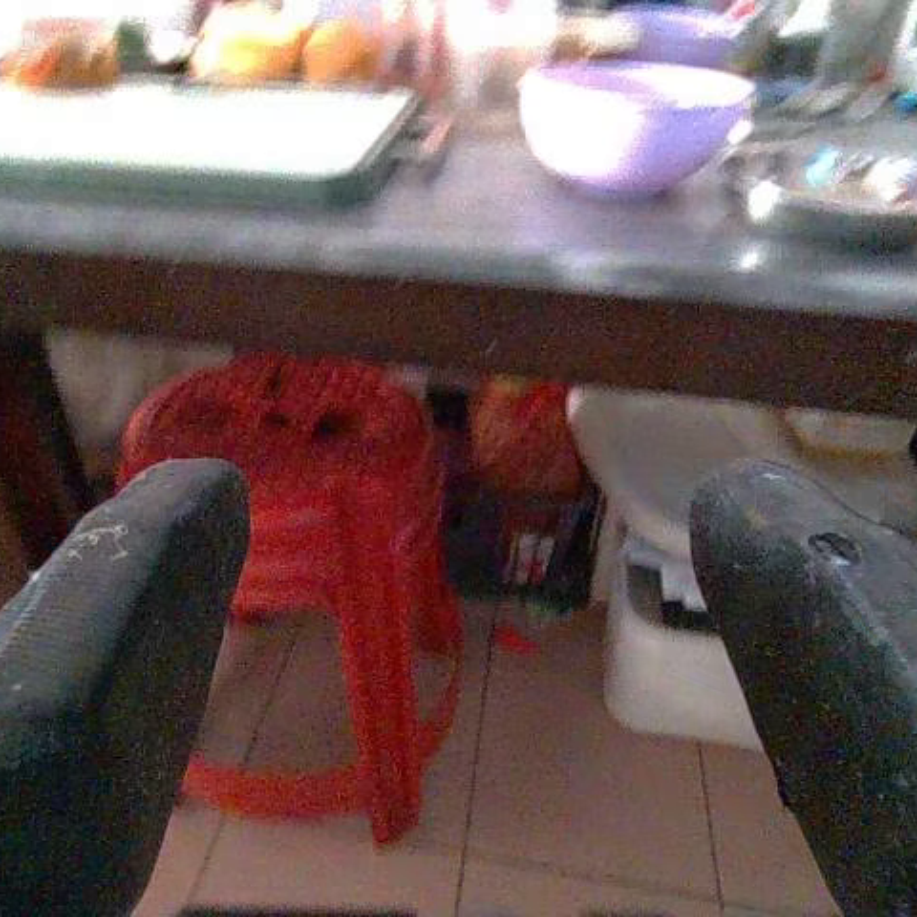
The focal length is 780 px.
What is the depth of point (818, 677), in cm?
7.2
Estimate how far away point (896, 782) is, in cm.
6.2
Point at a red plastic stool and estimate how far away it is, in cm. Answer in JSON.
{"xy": [331, 444], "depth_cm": 71.2}
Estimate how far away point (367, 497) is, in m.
0.651
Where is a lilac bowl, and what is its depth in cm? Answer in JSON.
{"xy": [623, 128], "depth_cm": 44.8}
